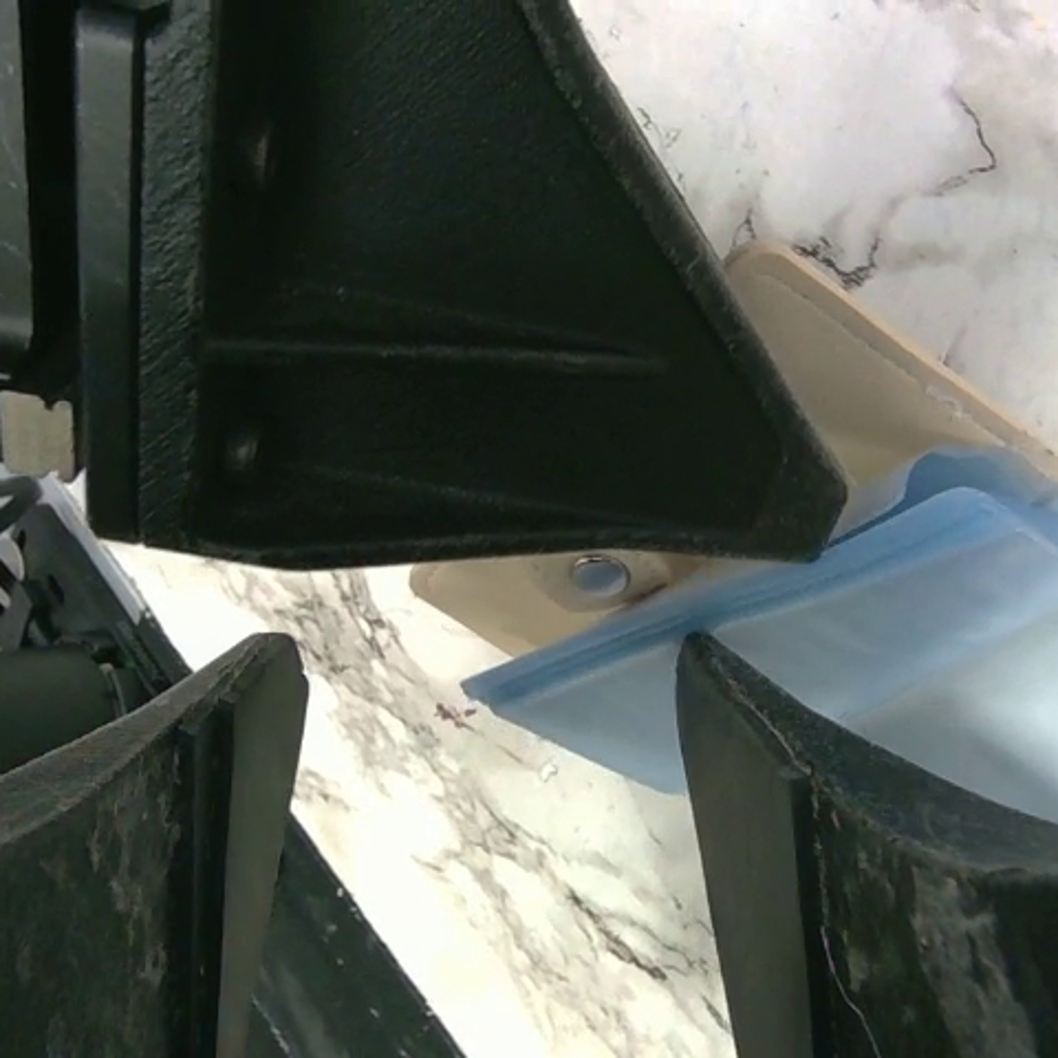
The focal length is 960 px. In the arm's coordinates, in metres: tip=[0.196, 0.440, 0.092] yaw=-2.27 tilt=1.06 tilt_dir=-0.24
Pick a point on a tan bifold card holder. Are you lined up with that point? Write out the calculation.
Tan bifold card holder: pixel (893, 406)
Going straight down, the gripper lands at: (559, 647)
Gap right in the image ~ 0.041 m
Gap up in the image ~ 0.043 m
Image right, in the arm's axes = (cos(yaw), sin(yaw)) = (cos(-2.27), sin(-2.27)) = (-0.644, -0.765)
Image up, in the arm's axes = (-sin(yaw), cos(yaw)) = (0.765, -0.644)
Move = gap right * image right + gap up * image up = 0.041 * (-0.644, -0.765) + 0.043 * (0.765, -0.644) = (0.006, -0.059) m
Target = tip + move = (0.196, 0.440) + (0.006, -0.059) = (0.202, 0.381) m
Distance to move = sqrt(0.006**2 + (-0.059)**2) = 0.059 m
Lined up (within 0.02 m)? 0.059 >= 0.02, so no
